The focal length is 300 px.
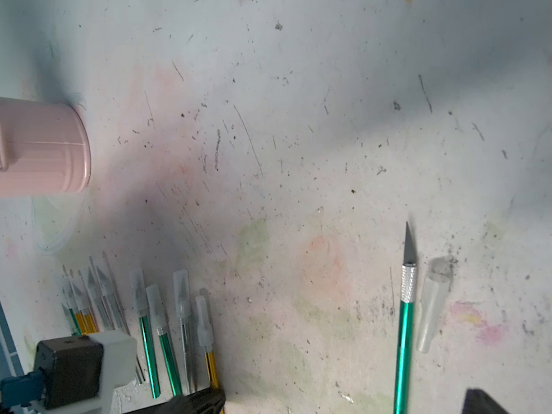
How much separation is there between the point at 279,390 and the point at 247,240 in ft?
0.39

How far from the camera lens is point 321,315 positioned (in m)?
0.21

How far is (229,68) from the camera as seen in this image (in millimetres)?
231

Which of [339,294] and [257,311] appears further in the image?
[257,311]

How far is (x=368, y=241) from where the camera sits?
0.18 meters

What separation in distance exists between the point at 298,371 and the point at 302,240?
0.10 metres

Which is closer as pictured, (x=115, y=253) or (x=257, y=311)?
(x=257, y=311)

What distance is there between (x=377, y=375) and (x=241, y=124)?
18.7 centimetres

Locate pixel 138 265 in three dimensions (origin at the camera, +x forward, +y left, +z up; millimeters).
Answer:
(347, 144, -60)

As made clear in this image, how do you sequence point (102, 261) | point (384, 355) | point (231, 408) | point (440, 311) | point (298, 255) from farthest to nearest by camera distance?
point (102, 261) > point (231, 408) > point (298, 255) > point (384, 355) > point (440, 311)

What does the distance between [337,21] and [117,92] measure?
232 millimetres

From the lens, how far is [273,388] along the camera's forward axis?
0.24m

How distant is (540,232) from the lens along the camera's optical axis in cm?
12.4

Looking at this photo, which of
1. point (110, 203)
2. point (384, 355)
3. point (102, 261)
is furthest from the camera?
point (102, 261)

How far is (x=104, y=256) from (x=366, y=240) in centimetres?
33.0

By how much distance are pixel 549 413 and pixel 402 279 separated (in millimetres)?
92

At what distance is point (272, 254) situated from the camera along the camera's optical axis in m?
0.23

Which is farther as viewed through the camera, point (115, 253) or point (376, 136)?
point (115, 253)

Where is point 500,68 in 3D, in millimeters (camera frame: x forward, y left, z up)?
(129, -102, 58)

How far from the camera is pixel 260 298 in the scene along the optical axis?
0.791 feet

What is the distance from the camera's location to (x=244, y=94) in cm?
22.6

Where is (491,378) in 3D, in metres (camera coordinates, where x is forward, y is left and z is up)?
(0.141, -0.115, -0.085)

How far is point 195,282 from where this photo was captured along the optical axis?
290 mm
